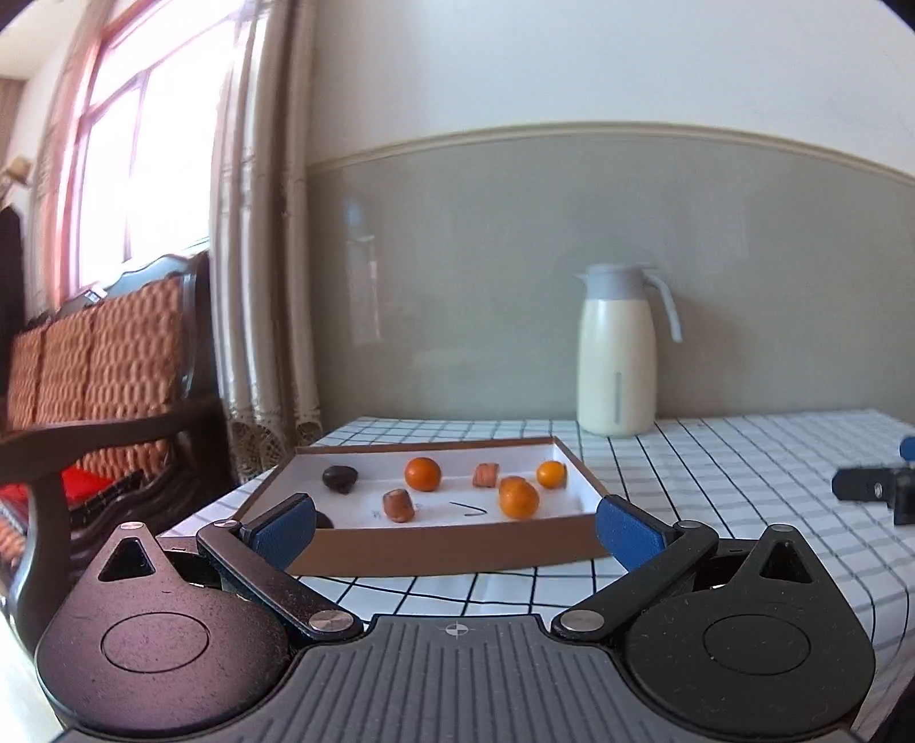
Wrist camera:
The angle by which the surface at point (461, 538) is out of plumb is 0°.
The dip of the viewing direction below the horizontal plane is 9°.
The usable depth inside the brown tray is 0.04 metres.
